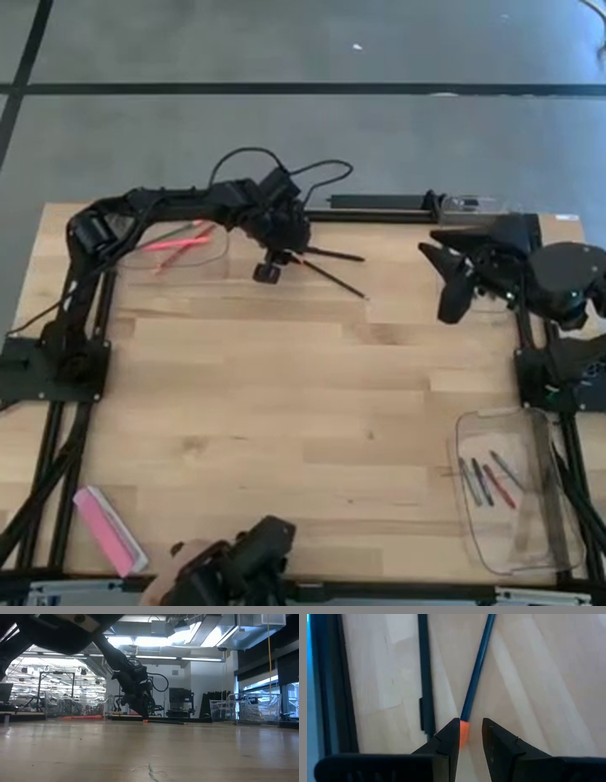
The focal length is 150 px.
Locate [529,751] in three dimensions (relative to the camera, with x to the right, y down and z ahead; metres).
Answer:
(0.029, 0.021, 0.060)

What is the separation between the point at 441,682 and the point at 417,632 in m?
0.063

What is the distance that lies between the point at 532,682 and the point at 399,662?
0.422 feet

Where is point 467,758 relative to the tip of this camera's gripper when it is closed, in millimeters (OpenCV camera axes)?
(-2, 29, 16)

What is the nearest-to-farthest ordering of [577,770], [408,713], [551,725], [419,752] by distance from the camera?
[577,770] → [419,752] → [551,725] → [408,713]

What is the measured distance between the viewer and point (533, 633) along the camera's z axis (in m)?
0.138

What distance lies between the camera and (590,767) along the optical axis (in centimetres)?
3.5

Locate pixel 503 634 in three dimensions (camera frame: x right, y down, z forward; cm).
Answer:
(4.4, -6.1, 14.2)

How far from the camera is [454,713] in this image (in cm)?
13.5

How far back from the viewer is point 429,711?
0.443 ft

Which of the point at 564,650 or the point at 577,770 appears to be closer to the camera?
the point at 577,770

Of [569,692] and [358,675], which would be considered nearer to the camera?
[569,692]

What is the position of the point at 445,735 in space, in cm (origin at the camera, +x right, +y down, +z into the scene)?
(-0.6, 1.8, 7.6)

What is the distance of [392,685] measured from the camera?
0.492 feet

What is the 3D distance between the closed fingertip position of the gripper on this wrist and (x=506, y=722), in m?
0.035

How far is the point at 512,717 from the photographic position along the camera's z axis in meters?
0.126

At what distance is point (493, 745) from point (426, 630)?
130 millimetres

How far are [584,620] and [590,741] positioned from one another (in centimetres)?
10.5

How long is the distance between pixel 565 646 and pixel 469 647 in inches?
3.33

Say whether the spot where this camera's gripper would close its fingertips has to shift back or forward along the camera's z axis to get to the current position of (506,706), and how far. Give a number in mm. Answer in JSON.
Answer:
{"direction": "forward", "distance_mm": 19}

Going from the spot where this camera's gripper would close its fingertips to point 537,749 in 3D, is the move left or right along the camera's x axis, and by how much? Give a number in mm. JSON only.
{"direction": "right", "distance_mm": 23}

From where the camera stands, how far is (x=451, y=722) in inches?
3.75

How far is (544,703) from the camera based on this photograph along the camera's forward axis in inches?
4.89

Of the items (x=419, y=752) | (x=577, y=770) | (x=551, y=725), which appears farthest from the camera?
(x=551, y=725)

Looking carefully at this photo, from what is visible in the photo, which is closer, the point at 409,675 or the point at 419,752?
the point at 419,752

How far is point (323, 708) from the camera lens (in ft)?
0.451

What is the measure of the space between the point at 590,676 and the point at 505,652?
7.1 centimetres
